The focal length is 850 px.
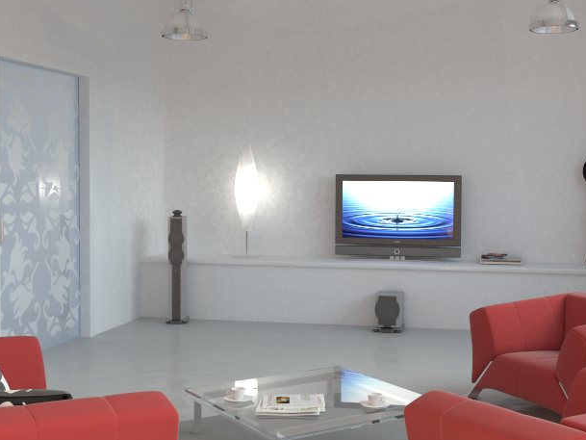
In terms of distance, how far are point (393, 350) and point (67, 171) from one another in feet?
11.2

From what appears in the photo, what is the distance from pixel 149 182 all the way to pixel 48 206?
1934 millimetres

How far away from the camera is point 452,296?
861 cm

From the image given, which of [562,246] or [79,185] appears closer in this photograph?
[79,185]

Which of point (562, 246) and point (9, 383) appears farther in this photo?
point (562, 246)

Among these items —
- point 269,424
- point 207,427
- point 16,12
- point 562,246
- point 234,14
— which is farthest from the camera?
point 234,14

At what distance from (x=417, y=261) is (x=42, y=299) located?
147 inches

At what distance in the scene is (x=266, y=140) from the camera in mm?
9657

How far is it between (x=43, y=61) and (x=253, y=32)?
2.85m

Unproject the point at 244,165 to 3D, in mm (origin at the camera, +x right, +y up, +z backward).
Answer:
(-516, 596, -9334)

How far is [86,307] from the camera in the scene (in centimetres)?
834

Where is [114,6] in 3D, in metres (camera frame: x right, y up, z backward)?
(-1.78, 2.14, -8.71)

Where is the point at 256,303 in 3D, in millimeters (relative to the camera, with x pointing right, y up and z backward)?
(-383, -889, -9152)

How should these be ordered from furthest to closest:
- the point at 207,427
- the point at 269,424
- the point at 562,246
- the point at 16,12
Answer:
the point at 562,246 → the point at 16,12 → the point at 207,427 → the point at 269,424

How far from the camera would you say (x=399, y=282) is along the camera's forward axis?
874cm

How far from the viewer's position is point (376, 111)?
932 cm

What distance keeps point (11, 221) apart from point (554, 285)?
16.7 ft

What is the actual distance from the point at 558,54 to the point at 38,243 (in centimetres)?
548

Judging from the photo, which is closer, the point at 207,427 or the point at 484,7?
the point at 207,427

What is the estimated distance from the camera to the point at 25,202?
743cm

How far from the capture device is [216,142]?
9805mm

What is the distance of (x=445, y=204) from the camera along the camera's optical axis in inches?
352

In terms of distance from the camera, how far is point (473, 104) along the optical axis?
29.7ft
